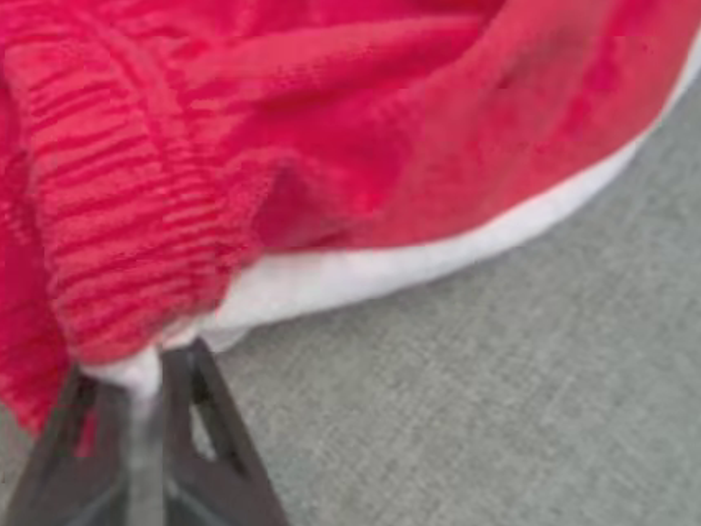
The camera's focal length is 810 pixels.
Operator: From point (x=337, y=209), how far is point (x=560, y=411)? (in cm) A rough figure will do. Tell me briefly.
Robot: roughly 5cm
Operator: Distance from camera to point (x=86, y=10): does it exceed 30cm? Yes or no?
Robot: no
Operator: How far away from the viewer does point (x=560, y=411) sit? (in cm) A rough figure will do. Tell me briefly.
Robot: Around 14cm.
